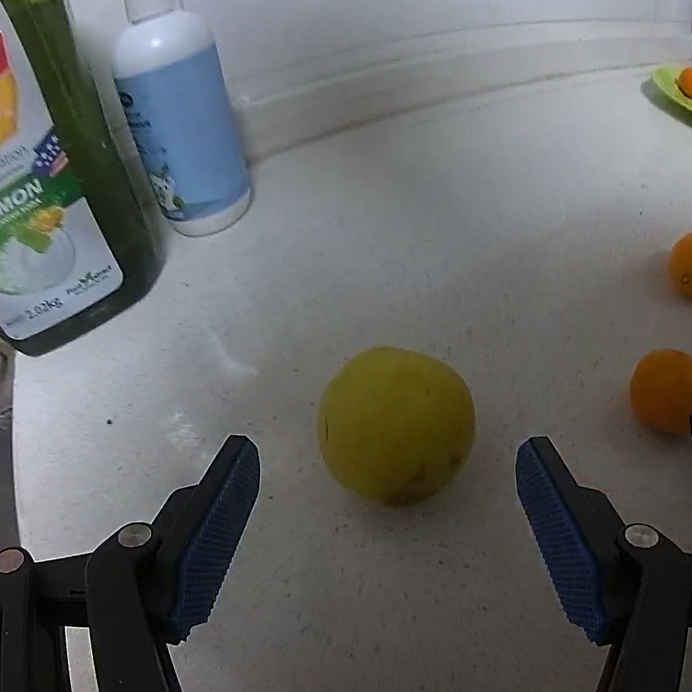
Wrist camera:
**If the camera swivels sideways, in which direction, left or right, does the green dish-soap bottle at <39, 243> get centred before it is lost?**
left

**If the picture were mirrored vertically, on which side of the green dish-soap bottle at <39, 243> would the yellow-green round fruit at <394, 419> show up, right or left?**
right

